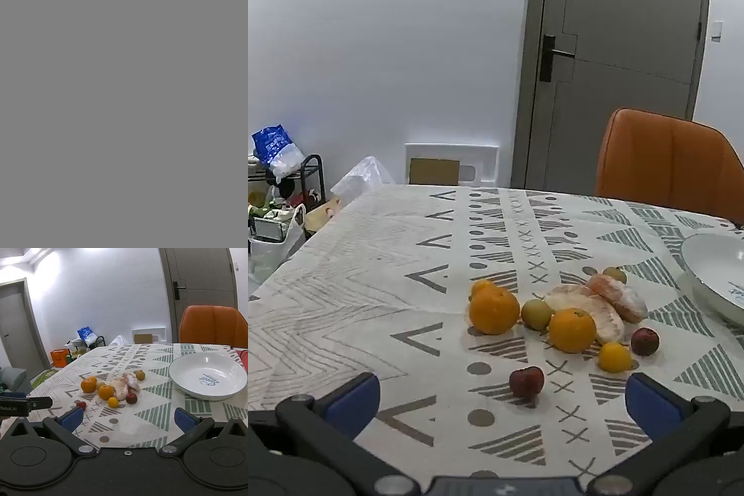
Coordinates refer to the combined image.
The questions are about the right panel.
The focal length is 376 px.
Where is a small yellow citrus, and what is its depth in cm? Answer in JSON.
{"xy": [615, 356], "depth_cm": 27.7}
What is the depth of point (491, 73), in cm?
148.1
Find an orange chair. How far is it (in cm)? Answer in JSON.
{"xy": [674, 168], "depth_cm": 84.2}
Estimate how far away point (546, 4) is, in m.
1.300
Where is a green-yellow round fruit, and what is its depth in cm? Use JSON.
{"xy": [537, 314], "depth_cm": 31.4}
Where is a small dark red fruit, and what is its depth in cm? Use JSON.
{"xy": [527, 381], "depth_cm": 24.7}
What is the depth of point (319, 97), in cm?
148.9
